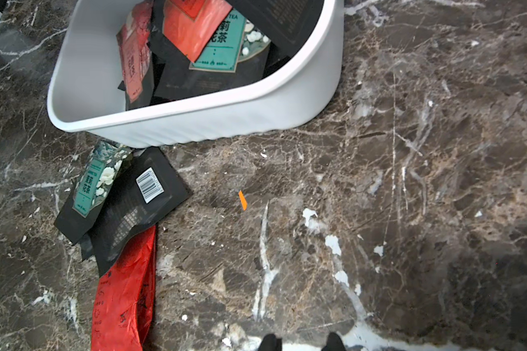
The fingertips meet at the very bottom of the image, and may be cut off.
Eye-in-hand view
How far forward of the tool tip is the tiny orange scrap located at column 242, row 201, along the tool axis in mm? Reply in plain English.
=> Approx. 119 millimeters.
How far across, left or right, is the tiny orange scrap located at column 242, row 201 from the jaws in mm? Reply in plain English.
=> For the tiny orange scrap located at column 242, row 201: 42 millimeters left.
